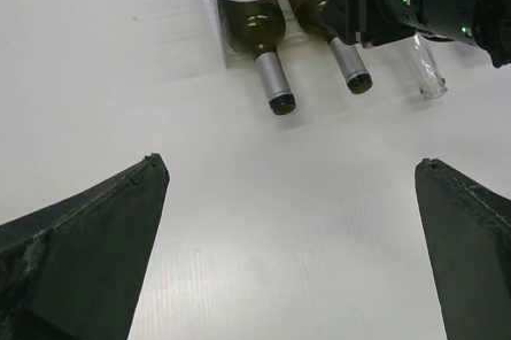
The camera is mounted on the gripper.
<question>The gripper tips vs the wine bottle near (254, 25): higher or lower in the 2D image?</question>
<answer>The gripper tips are lower in the 2D image.</answer>
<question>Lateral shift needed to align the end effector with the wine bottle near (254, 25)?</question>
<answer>It comes to 5.9 cm to the left.</answer>
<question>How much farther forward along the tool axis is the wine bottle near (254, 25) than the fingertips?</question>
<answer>About 32.1 cm.</answer>
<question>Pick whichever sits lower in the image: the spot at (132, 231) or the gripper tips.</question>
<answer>The spot at (132, 231) is lower in the image.</answer>
